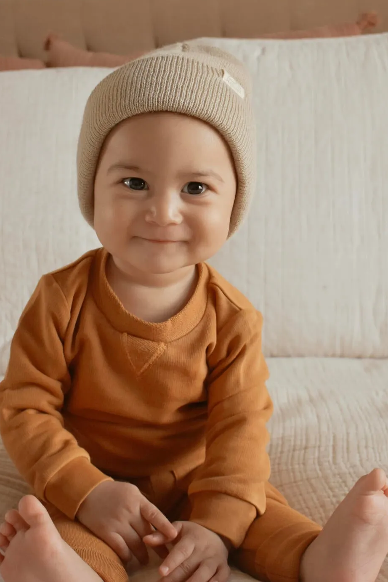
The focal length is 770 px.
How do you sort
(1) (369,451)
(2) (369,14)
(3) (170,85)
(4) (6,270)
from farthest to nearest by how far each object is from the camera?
(2) (369,14) → (4) (6,270) → (1) (369,451) → (3) (170,85)

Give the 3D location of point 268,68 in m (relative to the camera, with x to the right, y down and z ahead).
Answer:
(0.14, -0.42, 1.47)

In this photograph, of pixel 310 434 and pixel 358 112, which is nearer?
pixel 310 434

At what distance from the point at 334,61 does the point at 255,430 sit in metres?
0.86

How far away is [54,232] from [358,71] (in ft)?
2.14

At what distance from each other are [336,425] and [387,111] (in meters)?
0.64

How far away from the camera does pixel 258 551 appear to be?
83cm

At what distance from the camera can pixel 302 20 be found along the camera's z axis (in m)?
1.92

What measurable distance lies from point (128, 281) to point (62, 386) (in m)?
0.16

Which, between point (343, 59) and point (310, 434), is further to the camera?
point (343, 59)

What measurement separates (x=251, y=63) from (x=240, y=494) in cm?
91

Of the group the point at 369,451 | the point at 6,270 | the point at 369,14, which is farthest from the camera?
the point at 369,14

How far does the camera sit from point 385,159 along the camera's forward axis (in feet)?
4.69

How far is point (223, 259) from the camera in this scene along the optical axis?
55.7 inches

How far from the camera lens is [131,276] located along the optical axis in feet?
3.03

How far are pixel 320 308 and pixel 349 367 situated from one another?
0.12 m

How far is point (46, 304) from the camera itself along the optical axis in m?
0.92

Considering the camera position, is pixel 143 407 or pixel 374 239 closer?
pixel 143 407

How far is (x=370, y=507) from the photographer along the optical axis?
0.73 metres

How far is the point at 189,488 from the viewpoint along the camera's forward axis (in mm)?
881

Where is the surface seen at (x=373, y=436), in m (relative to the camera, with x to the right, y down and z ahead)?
(0.25, 0.20, 1.08)

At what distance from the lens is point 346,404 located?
1.20 metres

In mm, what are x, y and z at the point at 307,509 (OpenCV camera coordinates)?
(136, 263, 933)
